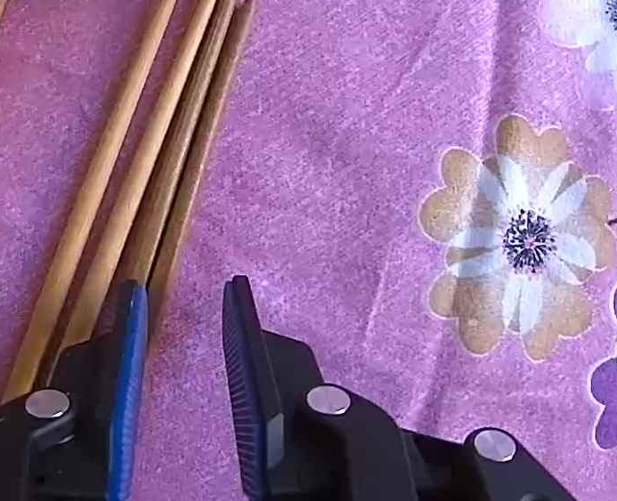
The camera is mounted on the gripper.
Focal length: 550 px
How far from the camera would you say pixel x=288, y=294 is? Tell me briefly.
Answer: Roughly 14.2 cm.
What's the camera-distance offset of pixel x=507, y=176 beyond pixel x=402, y=448? Tell me briefly.
Answer: Pixel x=507, y=176 is farther by 6.5 cm.
Could you estimate how far pixel x=423, y=0 is from the camera? Tell me briefly.
Answer: That's 14.4 cm.
